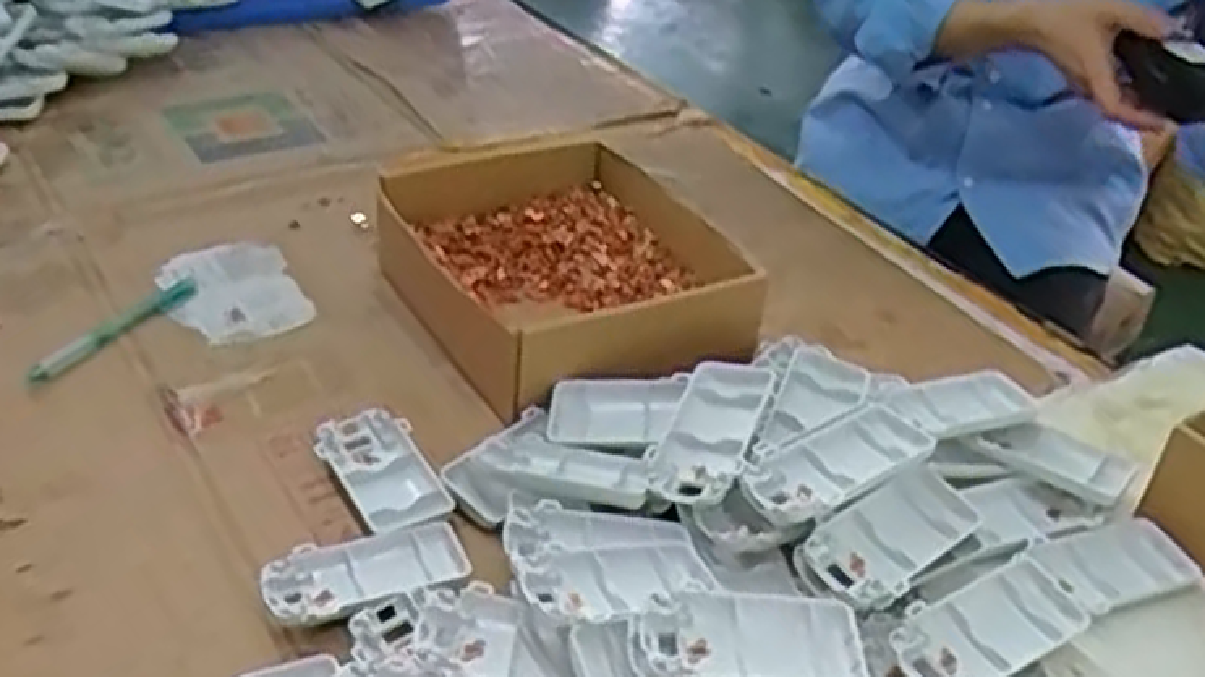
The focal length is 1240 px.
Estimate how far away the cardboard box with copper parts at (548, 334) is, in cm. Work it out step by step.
Edge pixels: (381, 273), (764, 273)
Physical size ≈ 25.1 cm
Apparent size = 764 - 381 = 383 px
Distance = focal length · physical size / apparent size = 1240 · 25.1 / 383 = 81.3 cm
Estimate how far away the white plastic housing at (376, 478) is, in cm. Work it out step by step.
Edge pixels: (349, 416), (413, 525)
Physical size ≈ 6.9 cm
Apparent size = √((413 - 349)² + (525 - 416)²) = 126 px
Distance = focal length · physical size / apparent size = 1240 · 6.9 / 126 = 67.9 cm
